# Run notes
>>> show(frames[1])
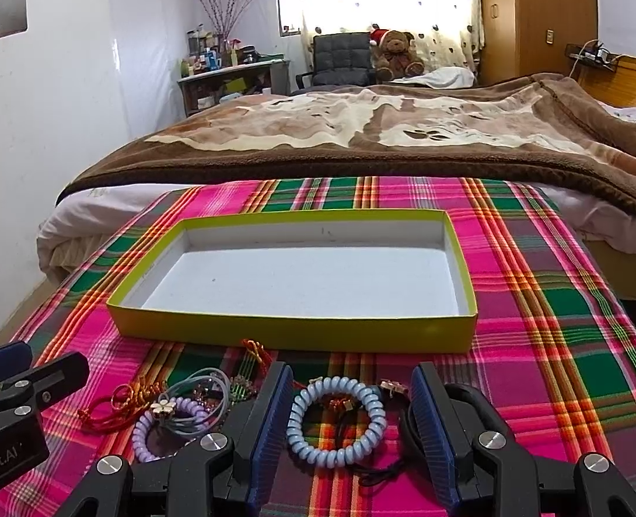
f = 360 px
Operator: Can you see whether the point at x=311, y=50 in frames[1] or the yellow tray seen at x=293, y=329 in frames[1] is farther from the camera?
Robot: the point at x=311, y=50 in frames[1]
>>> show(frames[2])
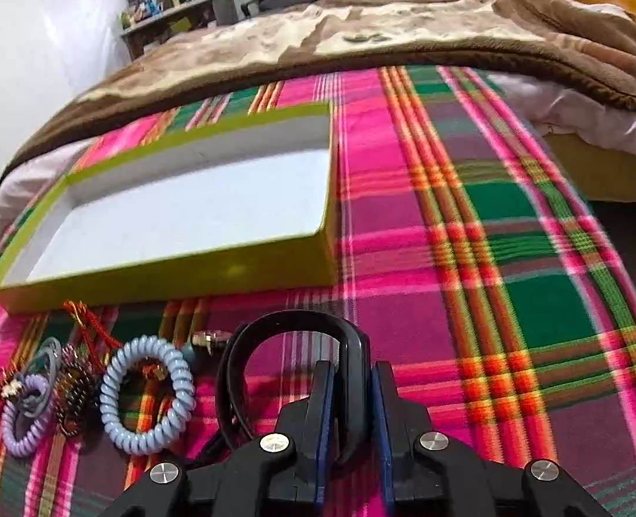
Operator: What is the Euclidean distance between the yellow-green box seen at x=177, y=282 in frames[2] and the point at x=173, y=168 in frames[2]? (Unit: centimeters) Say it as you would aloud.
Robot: sixteen centimetres
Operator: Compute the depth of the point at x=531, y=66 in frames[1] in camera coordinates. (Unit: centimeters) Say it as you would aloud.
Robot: one hundred fifty-two centimetres
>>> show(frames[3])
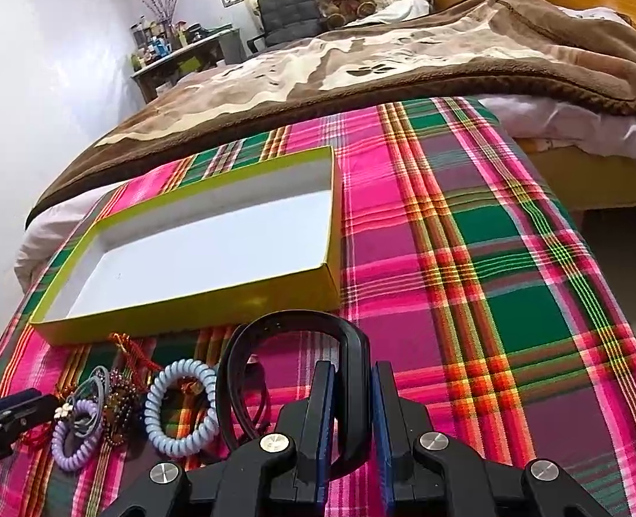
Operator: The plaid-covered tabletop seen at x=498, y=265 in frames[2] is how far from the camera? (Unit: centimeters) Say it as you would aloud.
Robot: sixteen centimetres
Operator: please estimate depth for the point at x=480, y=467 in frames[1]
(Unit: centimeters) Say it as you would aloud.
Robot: seven centimetres
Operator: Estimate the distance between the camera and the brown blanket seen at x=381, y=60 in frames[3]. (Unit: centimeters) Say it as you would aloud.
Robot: ninety-three centimetres
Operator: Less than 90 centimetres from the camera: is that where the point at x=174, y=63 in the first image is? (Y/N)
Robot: N
